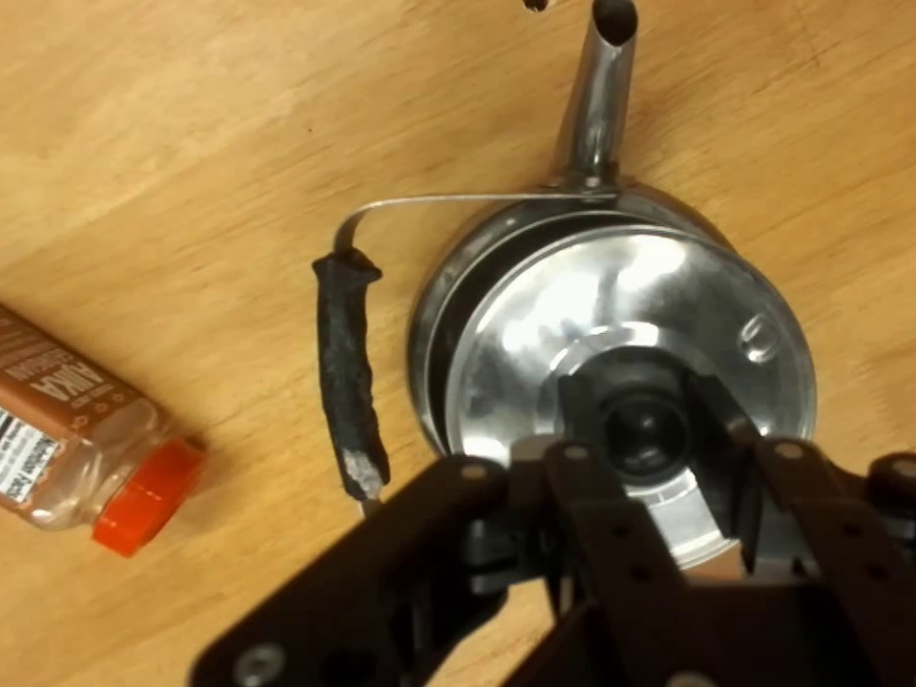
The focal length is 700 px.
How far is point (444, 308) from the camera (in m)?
0.18
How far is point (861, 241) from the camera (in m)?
0.26
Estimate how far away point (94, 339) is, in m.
0.26
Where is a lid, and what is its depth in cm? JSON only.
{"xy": [569, 296], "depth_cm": 16.8}
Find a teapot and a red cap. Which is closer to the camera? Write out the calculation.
Teapot: pixel (427, 353), depth ≈ 19.0 cm
Red cap: pixel (150, 498), depth ≈ 23.3 cm
Depths: 19.0 < 23.3
Closer: teapot
